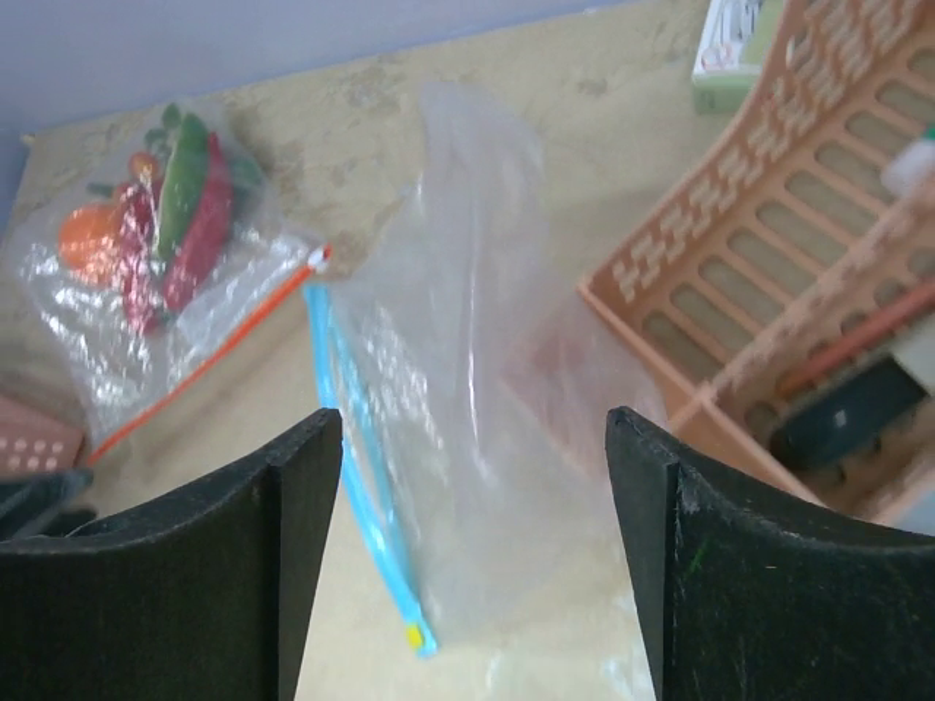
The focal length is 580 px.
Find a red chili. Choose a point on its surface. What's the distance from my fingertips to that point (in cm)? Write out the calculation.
Where the fingertips would meet: at (472, 419), depth ≈ 15.0 cm
Red chili: at (202, 244), depth ≈ 49.4 cm
Forward = object depth − fingertip depth = 49.4 − 15.0 = 34.4 cm
Right of the fingertips ≈ -23.7 cm
Down from the fingertips ≈ -11.4 cm
Distance = √(forward² + right² + down²) = √(34.4² + (-23.7)² + (-11.4)²) = 43.3 cm
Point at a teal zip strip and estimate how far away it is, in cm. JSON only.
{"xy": [387, 546], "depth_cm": 36.9}
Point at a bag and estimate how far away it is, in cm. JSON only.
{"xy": [154, 263], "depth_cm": 49.6}
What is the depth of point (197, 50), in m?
0.536
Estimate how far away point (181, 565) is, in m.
0.069
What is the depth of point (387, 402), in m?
0.415
